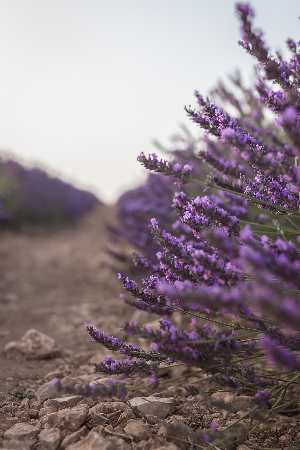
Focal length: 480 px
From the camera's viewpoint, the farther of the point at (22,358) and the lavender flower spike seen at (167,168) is the point at (22,358).
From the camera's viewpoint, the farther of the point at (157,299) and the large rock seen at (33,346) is the large rock seen at (33,346).
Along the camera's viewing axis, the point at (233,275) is forty-seven centimetres out.
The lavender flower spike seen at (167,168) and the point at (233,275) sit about fifteen centimetres from each other.
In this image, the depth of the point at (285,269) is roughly forty-two centimetres.
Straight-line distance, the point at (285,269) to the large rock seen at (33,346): fifty-one centimetres.
